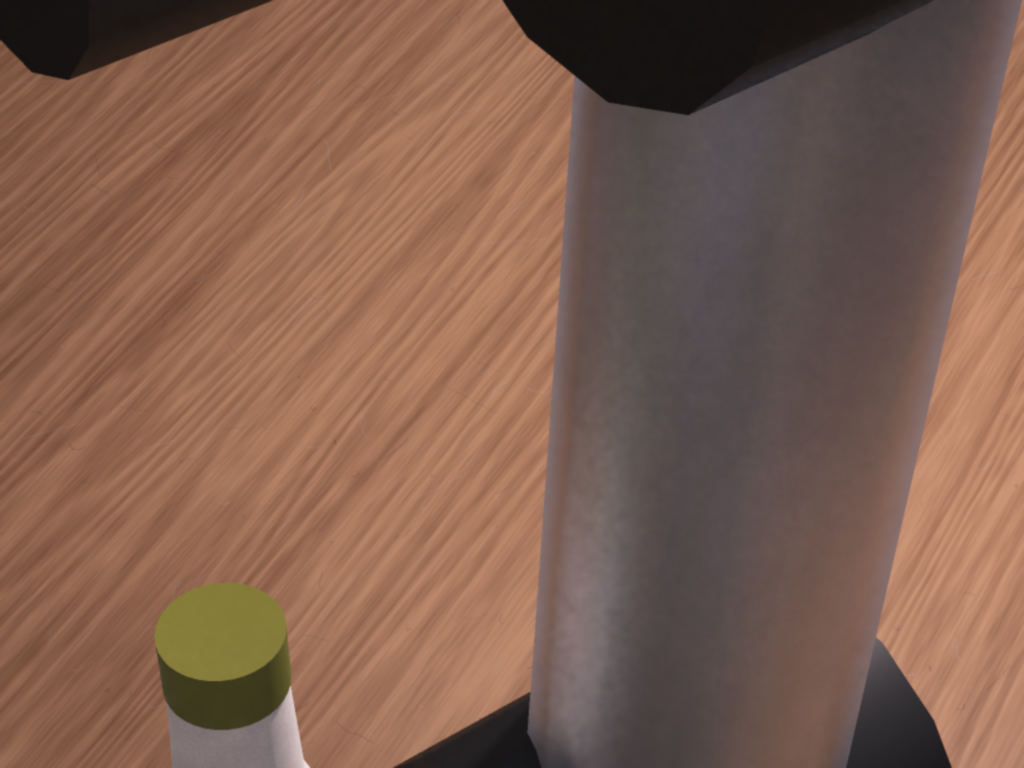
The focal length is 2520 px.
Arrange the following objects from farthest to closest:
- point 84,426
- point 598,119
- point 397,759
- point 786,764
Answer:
point 84,426, point 397,759, point 786,764, point 598,119

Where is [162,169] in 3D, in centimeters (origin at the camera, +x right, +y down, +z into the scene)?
(-15.0, -9.2, 107.9)

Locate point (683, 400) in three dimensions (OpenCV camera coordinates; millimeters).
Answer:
(34, 3, 494)

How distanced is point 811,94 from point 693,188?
0.107ft

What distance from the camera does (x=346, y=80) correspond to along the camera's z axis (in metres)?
1.126

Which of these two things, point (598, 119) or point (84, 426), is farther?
point (84, 426)

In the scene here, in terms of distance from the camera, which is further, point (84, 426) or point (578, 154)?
point (84, 426)

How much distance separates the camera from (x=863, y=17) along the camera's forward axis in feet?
1.301

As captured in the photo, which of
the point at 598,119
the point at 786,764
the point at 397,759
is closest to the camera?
the point at 598,119

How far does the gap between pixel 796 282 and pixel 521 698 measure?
232mm

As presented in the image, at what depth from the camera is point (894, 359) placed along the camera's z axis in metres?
0.491

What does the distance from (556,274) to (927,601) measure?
0.222 metres

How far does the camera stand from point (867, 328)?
479 mm

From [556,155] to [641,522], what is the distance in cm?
57.3

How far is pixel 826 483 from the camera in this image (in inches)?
20.08

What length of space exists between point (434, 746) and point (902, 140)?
267 millimetres

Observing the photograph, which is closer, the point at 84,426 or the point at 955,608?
the point at 955,608

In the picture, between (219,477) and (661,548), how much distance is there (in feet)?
1.431

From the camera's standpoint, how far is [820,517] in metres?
0.518

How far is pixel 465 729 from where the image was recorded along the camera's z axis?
2.166 feet

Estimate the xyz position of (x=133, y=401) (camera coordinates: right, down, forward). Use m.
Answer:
(-0.146, 0.007, 0.971)

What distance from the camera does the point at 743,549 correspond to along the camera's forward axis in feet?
1.710

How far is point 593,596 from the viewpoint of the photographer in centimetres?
55.4
